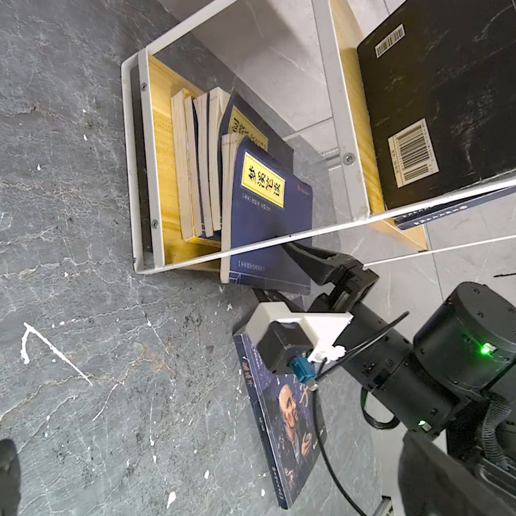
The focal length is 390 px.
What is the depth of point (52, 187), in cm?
30.2
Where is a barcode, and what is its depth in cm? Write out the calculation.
Location: (410, 144)
Endpoints: (404, 129), (418, 179)
Size in the image = √((418 − 404)² + (179 − 129)²) = 52 px
Actual size ≈ 3.7 cm
Distance = focal length × actual size ÷ size in the image = 390 × 3.7 ÷ 52 = 27.8 cm
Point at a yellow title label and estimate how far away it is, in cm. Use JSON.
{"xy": [260, 178], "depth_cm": 38.8}
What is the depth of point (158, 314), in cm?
36.9
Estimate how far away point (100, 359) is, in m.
0.306
